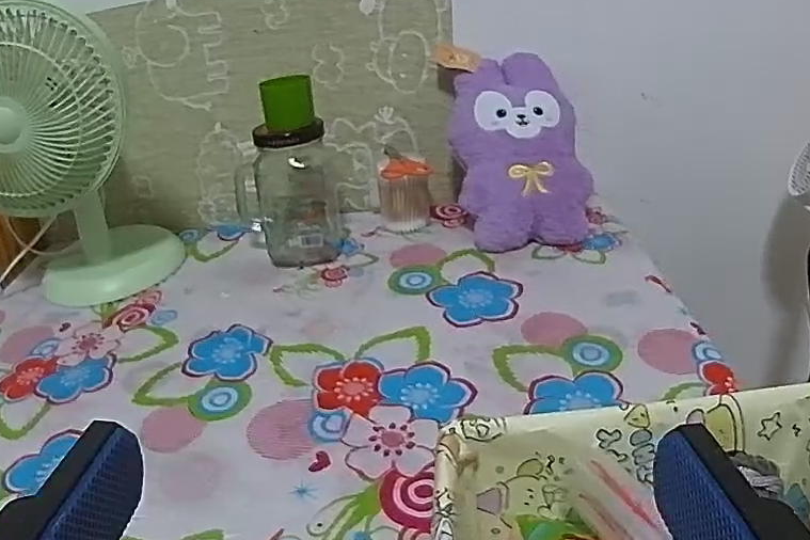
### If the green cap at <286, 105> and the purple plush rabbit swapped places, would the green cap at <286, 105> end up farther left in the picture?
no

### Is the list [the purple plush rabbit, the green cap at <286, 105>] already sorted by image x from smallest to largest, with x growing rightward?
no

